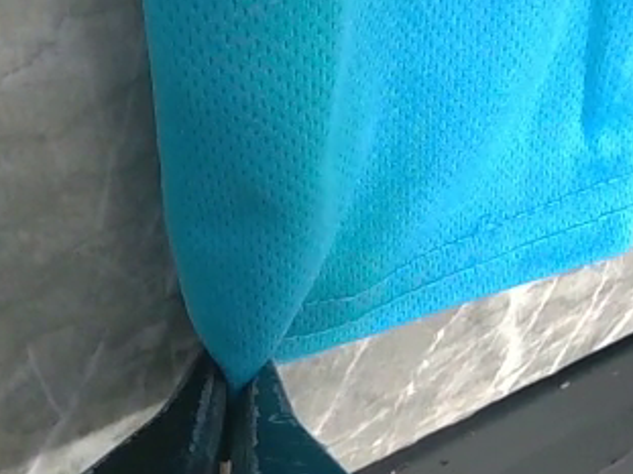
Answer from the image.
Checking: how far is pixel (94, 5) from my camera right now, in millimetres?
approximately 100 mm

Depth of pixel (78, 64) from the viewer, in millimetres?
approximately 103 mm

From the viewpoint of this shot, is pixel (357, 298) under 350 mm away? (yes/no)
yes

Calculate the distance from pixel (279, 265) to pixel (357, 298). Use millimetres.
approximately 33 mm

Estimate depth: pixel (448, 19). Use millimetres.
approximately 127 mm

